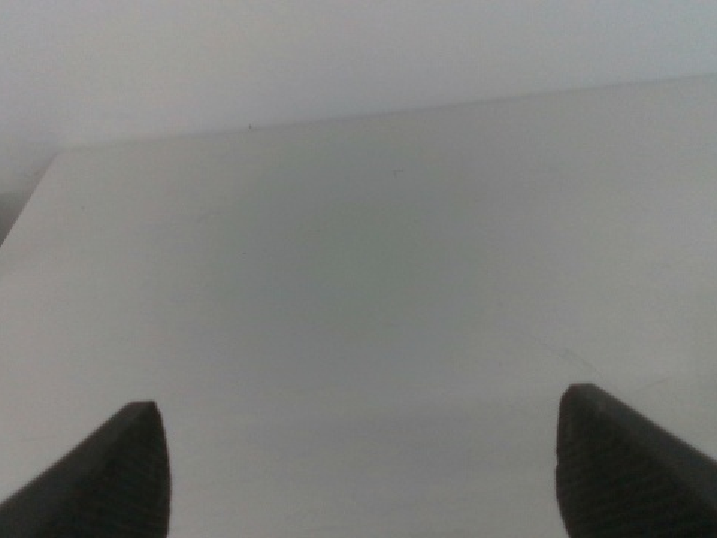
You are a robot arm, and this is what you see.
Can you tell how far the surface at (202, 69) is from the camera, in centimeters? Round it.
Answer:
around 59 centimeters
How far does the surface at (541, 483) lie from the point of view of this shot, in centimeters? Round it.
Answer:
around 28 centimeters
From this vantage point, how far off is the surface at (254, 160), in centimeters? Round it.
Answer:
around 58 centimeters
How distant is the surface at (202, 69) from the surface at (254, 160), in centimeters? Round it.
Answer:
around 10 centimeters
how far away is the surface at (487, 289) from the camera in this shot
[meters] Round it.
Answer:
around 0.40 meters
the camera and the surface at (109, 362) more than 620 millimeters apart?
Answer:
no
